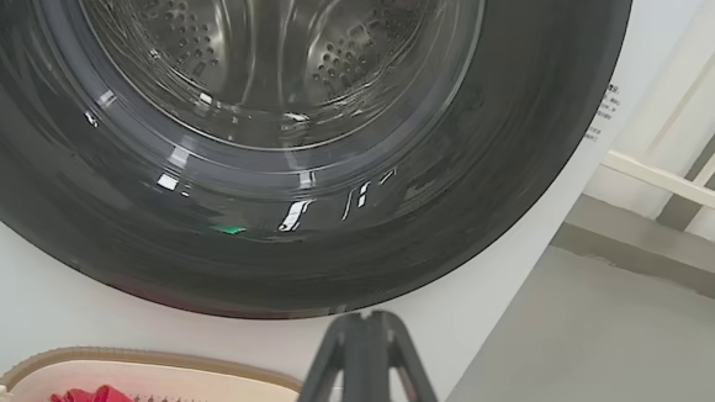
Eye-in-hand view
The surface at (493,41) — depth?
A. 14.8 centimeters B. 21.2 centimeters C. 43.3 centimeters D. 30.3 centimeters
C. 43.3 centimeters
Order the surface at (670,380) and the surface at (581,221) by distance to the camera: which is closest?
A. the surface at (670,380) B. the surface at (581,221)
A. the surface at (670,380)
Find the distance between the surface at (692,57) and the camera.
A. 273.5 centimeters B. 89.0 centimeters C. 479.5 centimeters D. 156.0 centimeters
D. 156.0 centimeters
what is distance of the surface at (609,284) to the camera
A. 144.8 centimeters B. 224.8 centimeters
A. 144.8 centimeters
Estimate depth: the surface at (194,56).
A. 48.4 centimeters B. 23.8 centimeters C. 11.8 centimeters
A. 48.4 centimeters
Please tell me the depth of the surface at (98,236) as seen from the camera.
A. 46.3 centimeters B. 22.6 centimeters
A. 46.3 centimeters
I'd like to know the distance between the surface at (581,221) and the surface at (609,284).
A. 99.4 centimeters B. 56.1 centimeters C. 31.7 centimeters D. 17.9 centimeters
D. 17.9 centimeters
